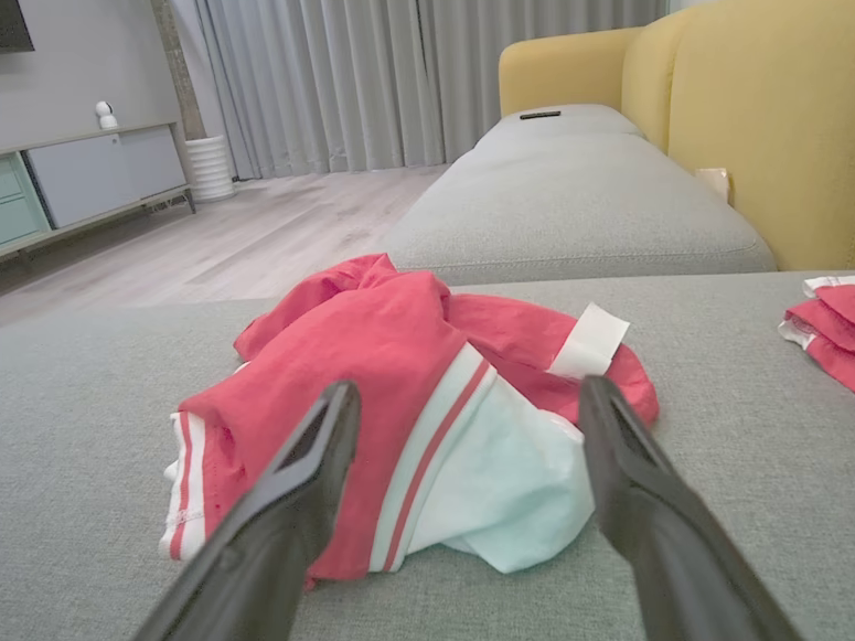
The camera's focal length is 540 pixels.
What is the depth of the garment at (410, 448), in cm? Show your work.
Actual span: about 12.0 cm
Opposite edges: (394, 569), (435, 276)
Span in the image = sqrt((435 - 394)^2 + (569 - 276)^2) = 296 px
Distance = focal length * actual span / span in the image = 540 * 12.0 / 296 = 21.9 cm
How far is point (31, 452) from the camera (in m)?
0.318
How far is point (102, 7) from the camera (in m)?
2.819
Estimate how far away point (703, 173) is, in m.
1.037
